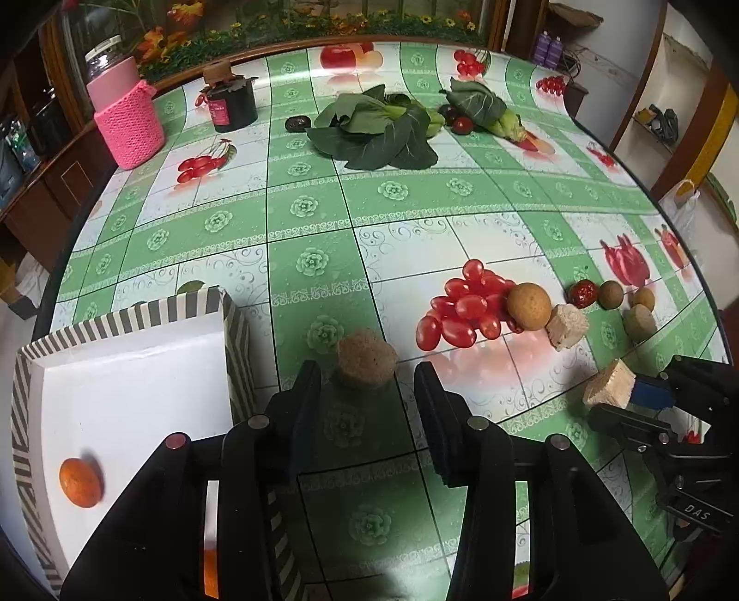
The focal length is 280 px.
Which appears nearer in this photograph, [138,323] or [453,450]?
[453,450]

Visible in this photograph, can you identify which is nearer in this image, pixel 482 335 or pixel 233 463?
pixel 233 463

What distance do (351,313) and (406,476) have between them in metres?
0.091

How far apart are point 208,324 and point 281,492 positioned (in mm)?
93

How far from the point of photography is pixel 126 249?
0.588ft

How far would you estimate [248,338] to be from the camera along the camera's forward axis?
144mm

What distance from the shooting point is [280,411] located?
8.4 centimetres

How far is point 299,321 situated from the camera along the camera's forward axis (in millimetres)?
153

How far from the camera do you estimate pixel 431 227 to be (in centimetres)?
19.0

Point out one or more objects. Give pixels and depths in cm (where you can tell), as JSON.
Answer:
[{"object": "orange", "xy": [80, 483]}, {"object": "striped cardboard box", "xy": [236, 342], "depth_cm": 11.6}, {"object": "round brown fruit", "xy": [366, 359], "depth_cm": 13.0}, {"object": "green fruit-print tablecloth", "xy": [322, 223], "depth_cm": 18.9}]

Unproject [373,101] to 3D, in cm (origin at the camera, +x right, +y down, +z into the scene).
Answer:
(0.7, -18.1, 21.1)

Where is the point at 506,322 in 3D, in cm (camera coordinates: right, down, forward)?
(8.4, 1.2, 15.6)

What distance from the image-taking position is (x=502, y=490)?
0.051m

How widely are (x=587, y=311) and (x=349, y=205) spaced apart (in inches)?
7.62

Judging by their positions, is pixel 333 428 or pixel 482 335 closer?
pixel 333 428

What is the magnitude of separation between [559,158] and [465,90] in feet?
0.490

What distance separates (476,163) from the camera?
0.781 ft

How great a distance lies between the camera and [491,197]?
8.33 inches
